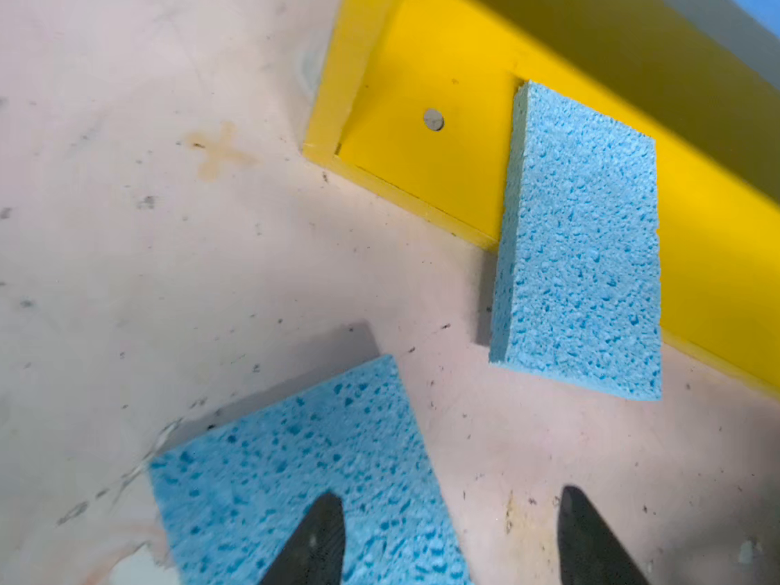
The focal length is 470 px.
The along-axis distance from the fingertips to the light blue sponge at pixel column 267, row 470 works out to 1.4 in.
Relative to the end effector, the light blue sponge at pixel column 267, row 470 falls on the left.
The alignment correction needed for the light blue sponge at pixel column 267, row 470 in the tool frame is 2.0 in left and 1.3 in down.
